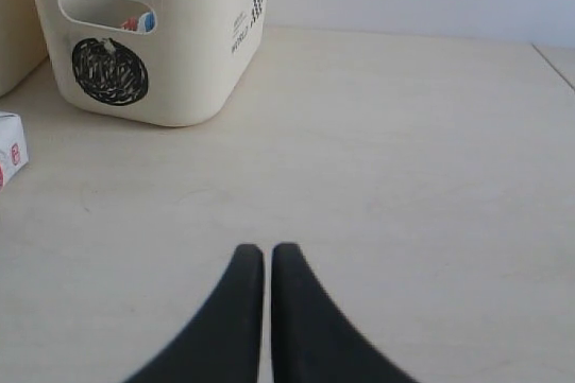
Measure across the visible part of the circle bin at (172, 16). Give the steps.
Real span ≈ 21.5 cm
Opposite edges: (40, 16), (264, 16)
Apparent span = 264 - 40 = 224 px
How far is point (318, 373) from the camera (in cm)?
6.8
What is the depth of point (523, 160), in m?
0.465
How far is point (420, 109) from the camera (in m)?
0.524
